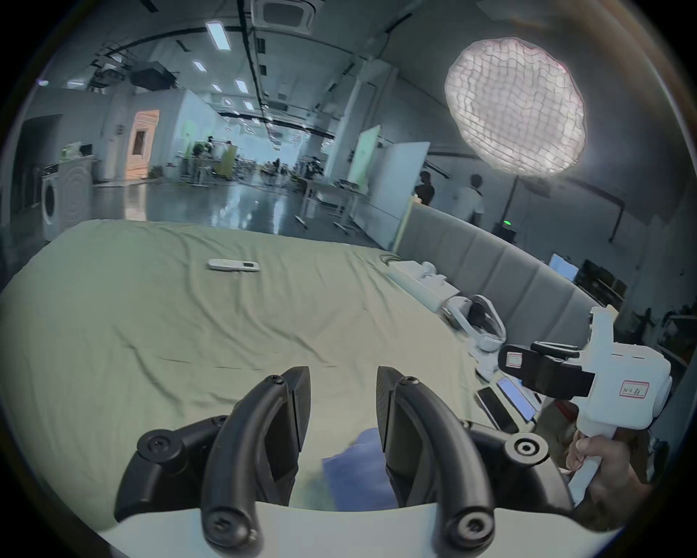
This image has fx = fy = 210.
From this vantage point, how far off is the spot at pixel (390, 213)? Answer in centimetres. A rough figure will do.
310
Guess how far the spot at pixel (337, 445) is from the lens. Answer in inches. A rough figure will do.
10
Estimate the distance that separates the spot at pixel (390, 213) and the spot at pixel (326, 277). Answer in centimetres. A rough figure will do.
270
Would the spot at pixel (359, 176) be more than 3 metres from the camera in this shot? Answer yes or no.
Yes
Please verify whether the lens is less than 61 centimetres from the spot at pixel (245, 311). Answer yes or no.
Yes
